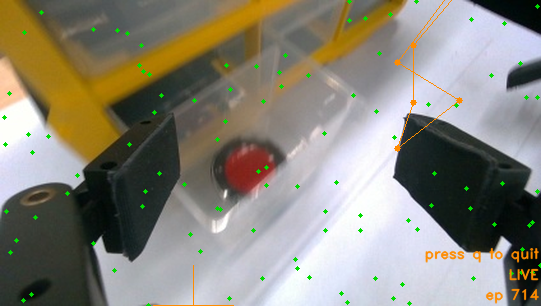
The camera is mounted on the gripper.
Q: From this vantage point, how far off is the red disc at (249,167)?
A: around 22.1 centimetres
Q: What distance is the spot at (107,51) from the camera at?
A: around 14.4 centimetres
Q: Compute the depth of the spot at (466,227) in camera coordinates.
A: around 7.4 centimetres
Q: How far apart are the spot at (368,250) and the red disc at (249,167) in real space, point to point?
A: around 12.1 centimetres
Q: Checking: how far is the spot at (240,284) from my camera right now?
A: around 21.1 centimetres
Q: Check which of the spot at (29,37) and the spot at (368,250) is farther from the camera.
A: the spot at (368,250)
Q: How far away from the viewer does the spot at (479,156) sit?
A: around 6.9 centimetres
